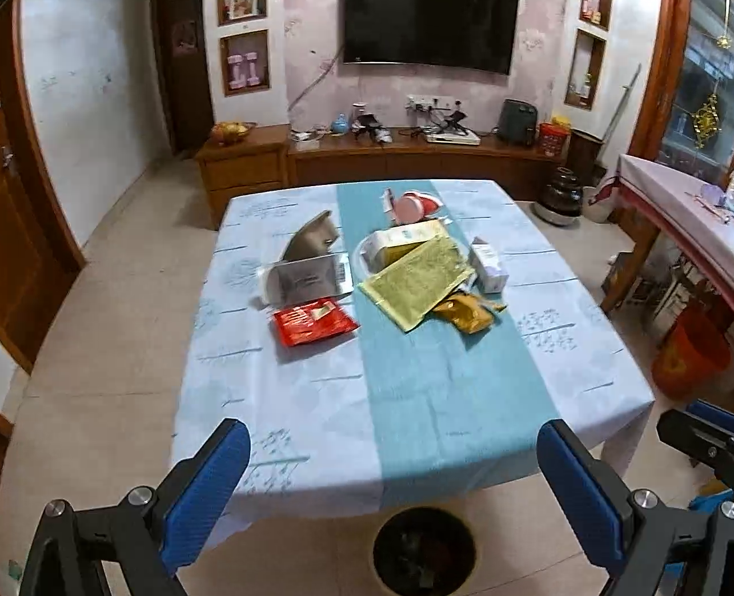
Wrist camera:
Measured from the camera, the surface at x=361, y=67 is 71 inches away.
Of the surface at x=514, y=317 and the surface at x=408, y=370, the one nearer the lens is the surface at x=408, y=370.
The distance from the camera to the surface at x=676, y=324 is 42 inches.
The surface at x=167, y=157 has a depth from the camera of 117 inches.
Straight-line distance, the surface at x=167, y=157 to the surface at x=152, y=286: 87 inches.
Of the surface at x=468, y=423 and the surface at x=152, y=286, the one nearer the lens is the surface at x=468, y=423.
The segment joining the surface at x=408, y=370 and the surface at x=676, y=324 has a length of 56 inches.
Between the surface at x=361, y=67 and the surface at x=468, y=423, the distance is 84 inches.
